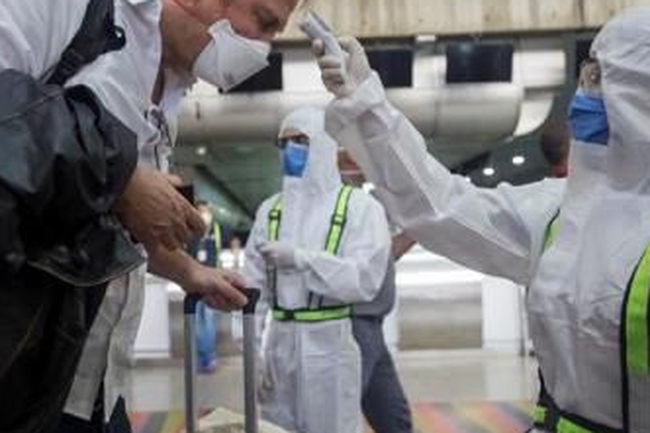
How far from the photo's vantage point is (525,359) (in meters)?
8.25

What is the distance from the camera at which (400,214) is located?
1.67 meters

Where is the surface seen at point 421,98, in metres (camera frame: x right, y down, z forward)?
(0.92, -1.12, 7.95)

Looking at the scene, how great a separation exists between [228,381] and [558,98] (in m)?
5.24

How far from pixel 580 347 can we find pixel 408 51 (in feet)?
22.3

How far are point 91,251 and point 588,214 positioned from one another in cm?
89

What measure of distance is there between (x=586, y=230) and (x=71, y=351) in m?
0.88

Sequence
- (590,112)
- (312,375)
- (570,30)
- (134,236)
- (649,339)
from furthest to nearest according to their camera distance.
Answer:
(570,30)
(312,375)
(590,112)
(649,339)
(134,236)

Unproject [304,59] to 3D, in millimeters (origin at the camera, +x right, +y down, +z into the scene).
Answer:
(-206, -1550, 8157)

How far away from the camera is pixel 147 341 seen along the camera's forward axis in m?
8.37

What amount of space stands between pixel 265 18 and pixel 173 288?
7.72 m

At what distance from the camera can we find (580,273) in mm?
1357

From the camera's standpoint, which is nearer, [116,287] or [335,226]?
[116,287]

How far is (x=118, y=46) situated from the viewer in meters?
1.08

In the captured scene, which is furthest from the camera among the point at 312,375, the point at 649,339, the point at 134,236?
the point at 312,375

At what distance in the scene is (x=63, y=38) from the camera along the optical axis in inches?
40.1

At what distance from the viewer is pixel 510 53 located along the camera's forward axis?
25.8 ft

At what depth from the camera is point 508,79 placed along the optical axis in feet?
26.0

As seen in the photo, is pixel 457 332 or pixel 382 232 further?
pixel 457 332

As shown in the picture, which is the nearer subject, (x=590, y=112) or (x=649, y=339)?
(x=649, y=339)

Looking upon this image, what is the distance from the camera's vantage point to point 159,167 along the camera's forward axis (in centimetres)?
128

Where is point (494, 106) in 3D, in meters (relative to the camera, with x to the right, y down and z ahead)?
(1.62, -1.05, 7.98)

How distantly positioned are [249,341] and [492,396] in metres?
4.61
